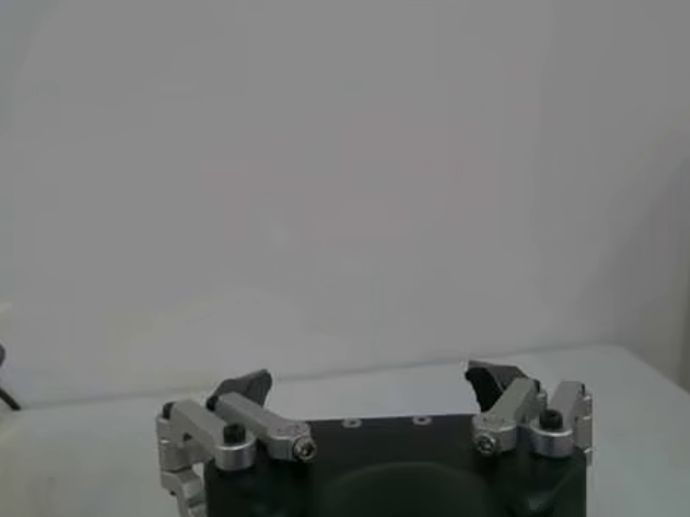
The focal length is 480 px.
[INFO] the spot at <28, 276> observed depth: 21.7 inches
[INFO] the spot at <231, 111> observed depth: 19.5 inches
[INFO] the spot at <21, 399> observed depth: 23.2 inches
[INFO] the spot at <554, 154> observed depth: 19.4 inches
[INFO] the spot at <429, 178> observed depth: 19.9 inches
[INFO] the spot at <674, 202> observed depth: 19.7 inches
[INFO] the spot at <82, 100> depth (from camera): 19.7 inches
